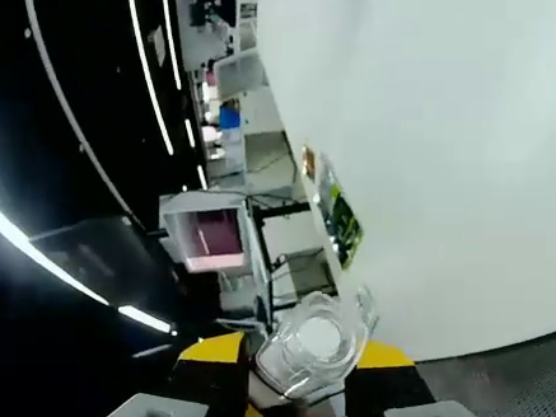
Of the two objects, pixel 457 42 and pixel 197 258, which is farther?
pixel 197 258

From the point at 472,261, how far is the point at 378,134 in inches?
6.06

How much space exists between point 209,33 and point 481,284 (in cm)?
578.3

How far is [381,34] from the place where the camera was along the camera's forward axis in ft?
0.650

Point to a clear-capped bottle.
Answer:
(313, 345)

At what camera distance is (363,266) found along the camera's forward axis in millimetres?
335

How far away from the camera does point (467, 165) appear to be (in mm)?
140

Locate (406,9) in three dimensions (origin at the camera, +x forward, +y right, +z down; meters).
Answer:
(0.152, 0.098, -0.161)

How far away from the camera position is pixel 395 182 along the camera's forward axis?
0.234 m

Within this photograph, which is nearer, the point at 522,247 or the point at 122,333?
the point at 522,247

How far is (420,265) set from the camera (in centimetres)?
20.8

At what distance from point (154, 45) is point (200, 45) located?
972 mm

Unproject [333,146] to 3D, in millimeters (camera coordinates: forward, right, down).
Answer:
(376, 80, -89)

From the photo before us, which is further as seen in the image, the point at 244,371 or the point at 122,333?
the point at 122,333

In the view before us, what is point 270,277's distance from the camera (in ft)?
1.898

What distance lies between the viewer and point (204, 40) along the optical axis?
4.529 m

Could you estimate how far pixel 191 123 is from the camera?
18.175ft

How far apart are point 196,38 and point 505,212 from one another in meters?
5.843
